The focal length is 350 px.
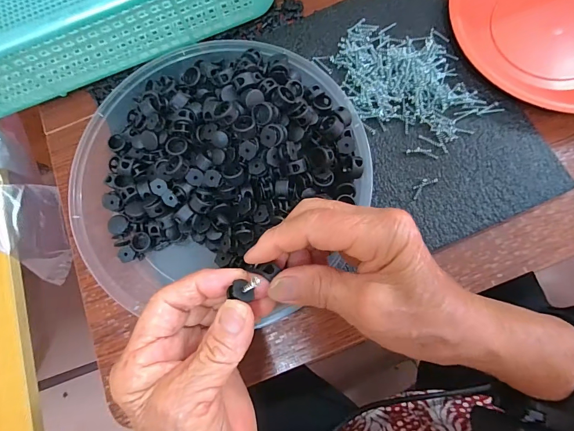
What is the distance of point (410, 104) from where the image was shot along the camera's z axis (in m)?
0.300

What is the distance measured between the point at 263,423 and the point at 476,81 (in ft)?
1.413

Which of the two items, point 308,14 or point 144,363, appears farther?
point 308,14

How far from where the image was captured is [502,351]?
17.7cm

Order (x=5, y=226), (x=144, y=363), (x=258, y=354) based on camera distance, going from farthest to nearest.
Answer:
(x=5, y=226) > (x=258, y=354) > (x=144, y=363)

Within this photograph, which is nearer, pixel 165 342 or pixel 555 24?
pixel 165 342

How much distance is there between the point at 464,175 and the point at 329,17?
19.6 cm

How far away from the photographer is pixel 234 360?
0.177 meters

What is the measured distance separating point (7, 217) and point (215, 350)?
281 mm

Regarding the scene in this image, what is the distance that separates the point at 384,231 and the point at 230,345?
97mm

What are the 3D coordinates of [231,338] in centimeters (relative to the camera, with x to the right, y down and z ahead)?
(-2.9, 6.3, 17.8)

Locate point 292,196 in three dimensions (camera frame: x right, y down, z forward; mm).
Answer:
(4, -15, 264)

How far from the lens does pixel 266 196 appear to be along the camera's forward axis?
0.872 feet

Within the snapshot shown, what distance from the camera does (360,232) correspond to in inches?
6.71

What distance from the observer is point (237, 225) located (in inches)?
10.53

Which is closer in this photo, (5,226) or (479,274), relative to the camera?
(479,274)

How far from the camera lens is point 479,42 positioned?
31.0 cm

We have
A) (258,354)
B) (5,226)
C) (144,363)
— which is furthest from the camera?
(5,226)

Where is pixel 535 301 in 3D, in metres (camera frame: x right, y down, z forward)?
(0.295, 0.101, 0.418)

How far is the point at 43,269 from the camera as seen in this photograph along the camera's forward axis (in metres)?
0.355

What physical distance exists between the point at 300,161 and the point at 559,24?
28.8cm

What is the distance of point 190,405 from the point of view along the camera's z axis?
6.47 inches

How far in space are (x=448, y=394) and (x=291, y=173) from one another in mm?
277
